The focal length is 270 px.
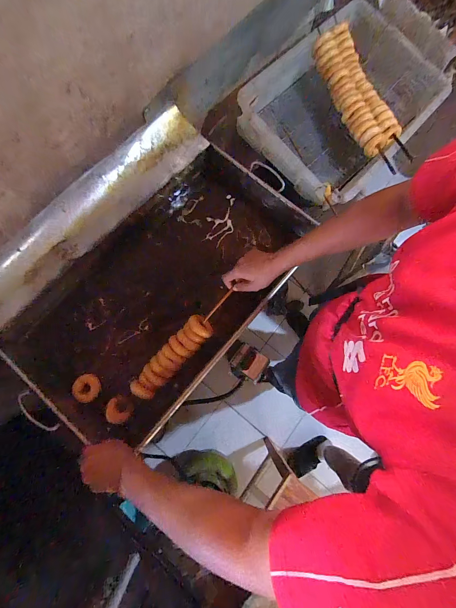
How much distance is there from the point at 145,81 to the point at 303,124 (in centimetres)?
51.5

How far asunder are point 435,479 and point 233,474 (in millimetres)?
1078

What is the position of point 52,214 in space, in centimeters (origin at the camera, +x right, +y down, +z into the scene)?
(-45.5, -22.9, 69.4)

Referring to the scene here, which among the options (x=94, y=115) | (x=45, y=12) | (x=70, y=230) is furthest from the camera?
(x=70, y=230)

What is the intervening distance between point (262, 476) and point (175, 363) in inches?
31.70

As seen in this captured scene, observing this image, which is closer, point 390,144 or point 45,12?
point 45,12

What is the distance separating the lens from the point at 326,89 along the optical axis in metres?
0.88

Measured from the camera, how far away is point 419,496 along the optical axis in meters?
0.19

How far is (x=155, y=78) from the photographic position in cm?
70.0

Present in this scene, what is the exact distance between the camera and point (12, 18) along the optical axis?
0.42 meters

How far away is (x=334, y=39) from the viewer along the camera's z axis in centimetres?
87.7

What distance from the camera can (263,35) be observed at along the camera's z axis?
0.90 m

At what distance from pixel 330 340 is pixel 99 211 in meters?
0.70

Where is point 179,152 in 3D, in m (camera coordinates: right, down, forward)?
(-0.144, -0.453, 0.806)

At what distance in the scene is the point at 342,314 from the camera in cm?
49.4

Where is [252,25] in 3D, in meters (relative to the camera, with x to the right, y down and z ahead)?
(0.077, -0.862, 0.840)

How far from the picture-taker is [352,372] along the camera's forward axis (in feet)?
1.12

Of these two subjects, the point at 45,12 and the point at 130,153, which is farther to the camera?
the point at 130,153

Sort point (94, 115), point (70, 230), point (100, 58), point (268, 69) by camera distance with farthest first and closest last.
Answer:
point (268, 69) > point (70, 230) > point (94, 115) > point (100, 58)

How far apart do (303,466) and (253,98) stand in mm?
1604

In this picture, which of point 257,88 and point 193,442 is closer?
point 257,88

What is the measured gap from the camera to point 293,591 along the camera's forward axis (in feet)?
0.81

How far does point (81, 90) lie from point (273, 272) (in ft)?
1.86
